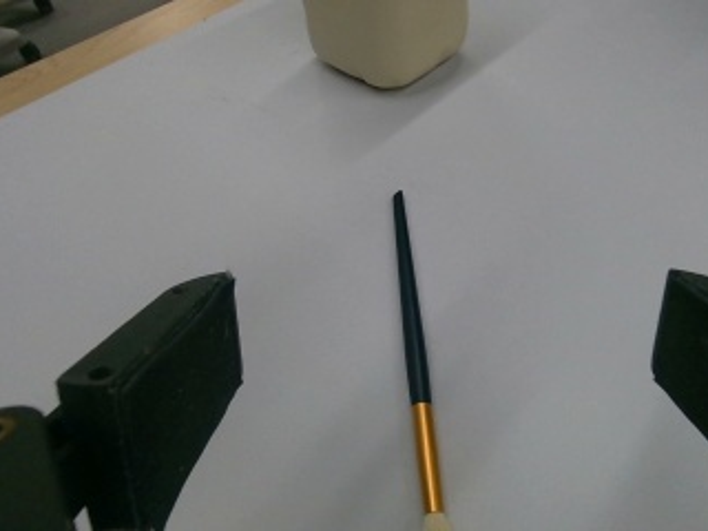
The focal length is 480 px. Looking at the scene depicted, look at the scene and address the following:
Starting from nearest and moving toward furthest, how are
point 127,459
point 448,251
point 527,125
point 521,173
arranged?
point 127,459, point 448,251, point 521,173, point 527,125

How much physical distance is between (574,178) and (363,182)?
0.347 ft

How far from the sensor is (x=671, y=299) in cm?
8.3

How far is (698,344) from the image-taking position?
78 millimetres

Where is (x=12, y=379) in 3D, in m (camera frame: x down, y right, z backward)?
(0.045, -0.135, -0.201)

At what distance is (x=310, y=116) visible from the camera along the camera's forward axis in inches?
11.23

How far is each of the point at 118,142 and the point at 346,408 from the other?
0.697 feet

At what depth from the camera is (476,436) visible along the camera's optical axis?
0.539 ft

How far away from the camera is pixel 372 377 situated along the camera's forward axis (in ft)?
0.60

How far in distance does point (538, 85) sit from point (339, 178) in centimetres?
13.8

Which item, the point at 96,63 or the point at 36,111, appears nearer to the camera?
the point at 36,111

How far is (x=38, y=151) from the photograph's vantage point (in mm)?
290

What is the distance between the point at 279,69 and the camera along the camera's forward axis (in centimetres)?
31.8

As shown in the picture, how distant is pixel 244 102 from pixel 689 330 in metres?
0.28

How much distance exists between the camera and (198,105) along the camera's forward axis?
0.993ft

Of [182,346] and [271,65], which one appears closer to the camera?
[182,346]

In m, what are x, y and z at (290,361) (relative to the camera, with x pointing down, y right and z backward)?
(0.038, -0.024, -0.191)
